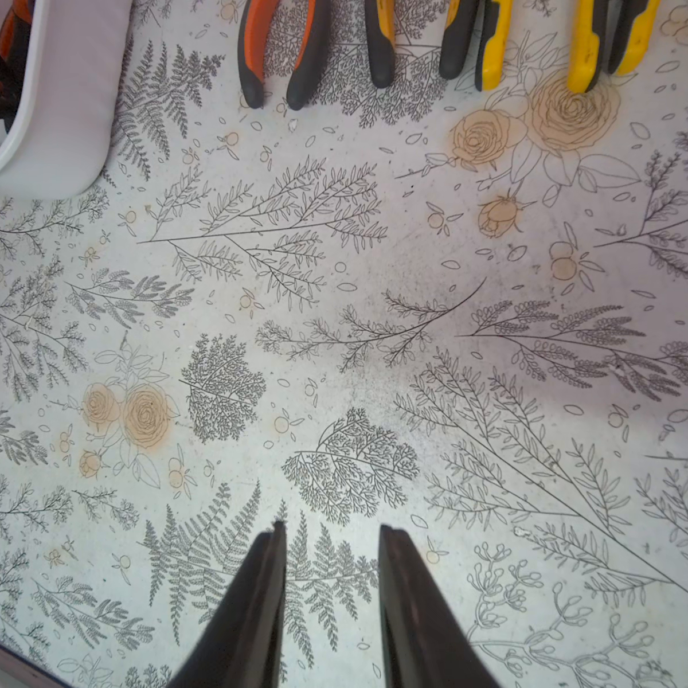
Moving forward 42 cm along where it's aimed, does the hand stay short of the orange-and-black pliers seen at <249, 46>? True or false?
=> false
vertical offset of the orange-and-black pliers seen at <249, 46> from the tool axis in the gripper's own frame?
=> up: 12.9 cm
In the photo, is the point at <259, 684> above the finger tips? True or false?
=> false
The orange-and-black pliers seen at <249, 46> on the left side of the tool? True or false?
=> true
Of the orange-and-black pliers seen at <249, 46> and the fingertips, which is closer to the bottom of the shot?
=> the fingertips
